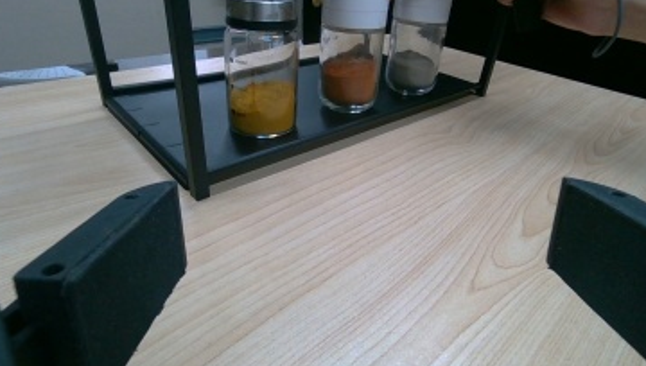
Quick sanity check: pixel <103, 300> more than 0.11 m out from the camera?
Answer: no
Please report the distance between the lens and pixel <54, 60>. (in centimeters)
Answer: about 133.3 cm
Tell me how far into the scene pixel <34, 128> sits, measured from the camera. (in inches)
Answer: about 13.8 in
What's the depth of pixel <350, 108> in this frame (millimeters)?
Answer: about 418 mm
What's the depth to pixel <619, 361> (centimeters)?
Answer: about 19.3 cm
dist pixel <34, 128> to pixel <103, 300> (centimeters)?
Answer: about 37.3 cm
